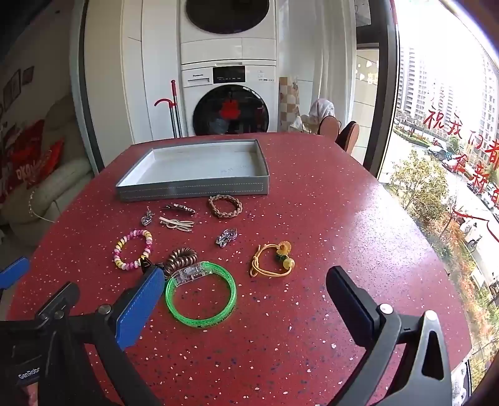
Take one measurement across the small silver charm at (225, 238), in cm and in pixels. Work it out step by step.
True size ≈ 3.3 cm
Opposite edges: (219, 245), (236, 228)
Apparent size = √((236 − 219)² + (245 − 228)²) = 24 px
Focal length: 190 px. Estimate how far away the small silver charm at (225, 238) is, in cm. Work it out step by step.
Depth = focal length × true size / apparent size = 190 × 3.3 / 24 = 26.1 cm
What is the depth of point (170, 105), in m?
0.86
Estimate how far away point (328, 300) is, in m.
0.18
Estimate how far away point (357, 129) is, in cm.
78.6
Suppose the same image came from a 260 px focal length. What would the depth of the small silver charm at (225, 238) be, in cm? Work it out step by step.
Depth = focal length × true size / apparent size = 260 × 3.3 / 24 = 35.8 cm
